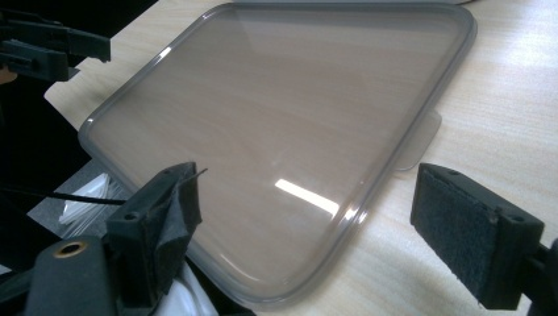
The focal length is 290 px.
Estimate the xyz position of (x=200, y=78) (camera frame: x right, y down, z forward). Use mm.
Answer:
(-79, -81, 290)

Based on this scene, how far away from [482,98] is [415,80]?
3.9 cm

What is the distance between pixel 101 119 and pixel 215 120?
0.169m

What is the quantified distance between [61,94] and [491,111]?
519mm

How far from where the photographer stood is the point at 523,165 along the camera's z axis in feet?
0.431

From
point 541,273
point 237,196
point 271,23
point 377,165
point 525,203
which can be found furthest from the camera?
point 271,23

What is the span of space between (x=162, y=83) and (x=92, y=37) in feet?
0.269

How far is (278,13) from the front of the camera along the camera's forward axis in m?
0.306

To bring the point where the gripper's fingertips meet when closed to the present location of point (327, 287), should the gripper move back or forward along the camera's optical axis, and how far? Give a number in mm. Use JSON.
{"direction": "forward", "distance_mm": 21}

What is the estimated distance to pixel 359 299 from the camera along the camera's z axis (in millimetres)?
125

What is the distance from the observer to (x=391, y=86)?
0.188m

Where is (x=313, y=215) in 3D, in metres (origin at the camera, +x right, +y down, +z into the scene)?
(0.019, 0.031, 0.157)

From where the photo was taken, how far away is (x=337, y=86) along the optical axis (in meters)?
0.208

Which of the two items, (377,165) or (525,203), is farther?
(377,165)

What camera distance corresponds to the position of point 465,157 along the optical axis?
0.143 m

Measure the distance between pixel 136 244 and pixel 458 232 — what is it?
80mm

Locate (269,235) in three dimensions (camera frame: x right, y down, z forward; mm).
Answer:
(-5, 43, 160)

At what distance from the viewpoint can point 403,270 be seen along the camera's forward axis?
0.125m

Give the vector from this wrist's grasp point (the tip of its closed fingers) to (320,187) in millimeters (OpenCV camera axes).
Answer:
(15, 11, 53)

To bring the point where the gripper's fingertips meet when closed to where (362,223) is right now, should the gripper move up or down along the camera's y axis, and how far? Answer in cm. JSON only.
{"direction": "down", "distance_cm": 2.6}

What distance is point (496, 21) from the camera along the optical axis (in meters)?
0.185

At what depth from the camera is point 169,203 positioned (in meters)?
0.076

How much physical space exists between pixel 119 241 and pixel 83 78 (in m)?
0.463

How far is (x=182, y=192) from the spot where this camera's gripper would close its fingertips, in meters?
0.047

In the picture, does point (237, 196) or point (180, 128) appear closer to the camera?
point (237, 196)

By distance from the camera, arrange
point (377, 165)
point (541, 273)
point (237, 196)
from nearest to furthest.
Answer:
point (541, 273)
point (377, 165)
point (237, 196)
